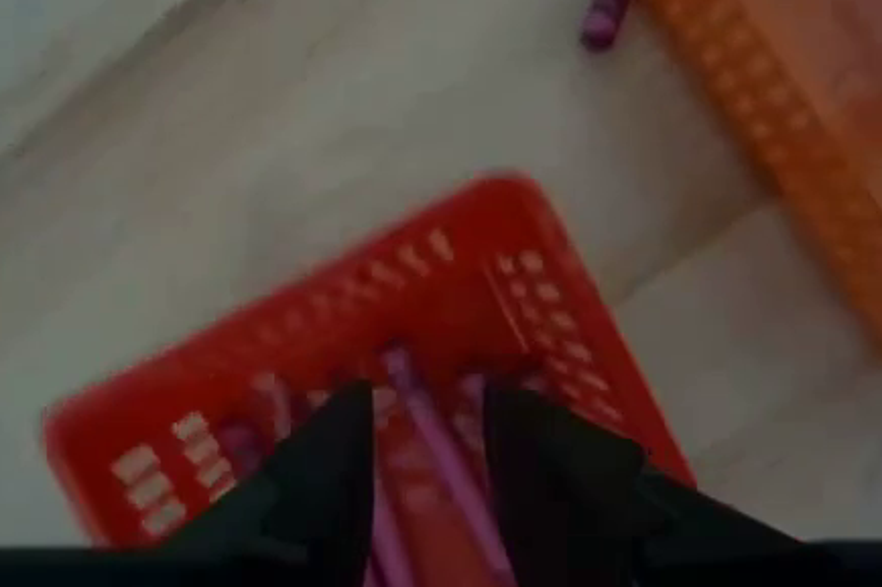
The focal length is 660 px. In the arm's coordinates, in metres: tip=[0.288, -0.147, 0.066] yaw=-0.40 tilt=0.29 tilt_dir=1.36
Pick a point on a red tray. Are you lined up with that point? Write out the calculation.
Red tray: pixel (464, 287)
Where the gripper would land: (430, 346)
Gap right in the image ≈ 0.009 m
Gap up in the image ≈ 0.016 m
Image right, in the arm's axes = (cos(yaw), sin(yaw)) = (cos(-0.40), sin(-0.40)) = (0.921, -0.389)
Image up, in the arm's axes = (-sin(yaw), cos(yaw)) = (0.389, 0.921)
Move = gap right · image right + gap up · image up = 0.009 · (0.921, -0.389) + 0.016 · (0.389, 0.921) = (0.015, 0.011) m
New position = tip + move = (0.288, -0.147) + (0.015, 0.011) = (0.303, -0.136) m
Distance to move = √(0.015² + 0.011²) = 0.019 m
Lined up (within 0.02 m)? 0.019 < 0.02, so yes
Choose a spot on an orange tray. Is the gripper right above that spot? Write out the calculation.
Orange tray: pixel (840, 19)
Where the gripper would land: (430, 346)
Gap right in the image ≈ 0.103 m
Gap up in the image ≈ 0.084 m
Image right, in the arm's axes = (cos(yaw), sin(yaw)) = (cos(-0.40), sin(-0.40)) = (0.921, -0.389)
Image up, in the arm's axes = (-sin(yaw), cos(yaw)) = (0.389, 0.921)
Move = gap right · image right + gap up · image up = 0.103 · (0.921, -0.389) + 0.084 · (0.389, 0.921) = (0.128, 0.037) m
New position = tip + move = (0.288, -0.147) + (0.128, 0.037) = (0.416, -0.110) m
Distance to move = √(0.128² + 0.037²) = 0.133 m
Lined up (within 0.02 m)? 0.133 ≥ 0.02, so no
